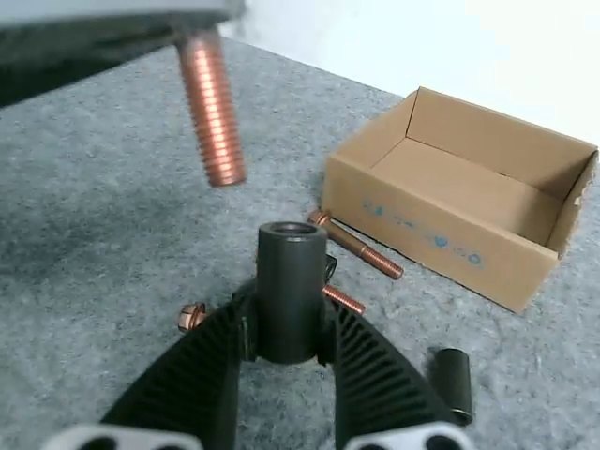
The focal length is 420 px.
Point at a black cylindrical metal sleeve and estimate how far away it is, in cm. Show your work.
Location: (291, 264)
Endpoints: (286, 363), (293, 222)
Apparent span = sqrt((293 - 286)^2 + (363 - 222)^2) = 141 px
Physical span: about 3.9 cm
Depth = focal length * physical span / apparent span = 420 * 3.9 / 141 = 11.6 cm
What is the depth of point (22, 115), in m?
0.38
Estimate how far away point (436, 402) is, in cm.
8.4
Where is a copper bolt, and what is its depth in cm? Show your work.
Location: (363, 248)
Endpoints: (312, 212), (398, 277)
Apparent span = sqrt((398 - 312)^2 + (277 - 212)^2) = 108 px
Physical span: about 7.4 cm
Depth = focal length * physical span / apparent span = 420 * 7.4 / 108 = 28.8 cm
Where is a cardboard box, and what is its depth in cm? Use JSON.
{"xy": [467, 187], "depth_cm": 34.9}
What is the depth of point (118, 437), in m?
0.07
